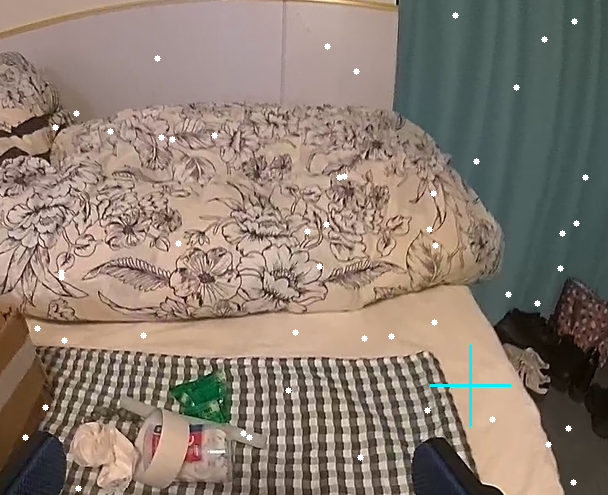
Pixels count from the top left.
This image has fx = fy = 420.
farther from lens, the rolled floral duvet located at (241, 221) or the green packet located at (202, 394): the rolled floral duvet
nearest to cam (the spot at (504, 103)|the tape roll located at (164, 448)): the tape roll located at (164, 448)
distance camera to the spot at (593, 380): 134.2 cm
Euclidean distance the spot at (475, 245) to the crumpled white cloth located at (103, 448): 67.2 cm
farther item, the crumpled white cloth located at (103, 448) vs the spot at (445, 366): the spot at (445, 366)
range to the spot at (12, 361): 35.4 cm
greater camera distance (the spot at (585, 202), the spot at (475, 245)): the spot at (585, 202)
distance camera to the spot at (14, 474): 6.9 cm
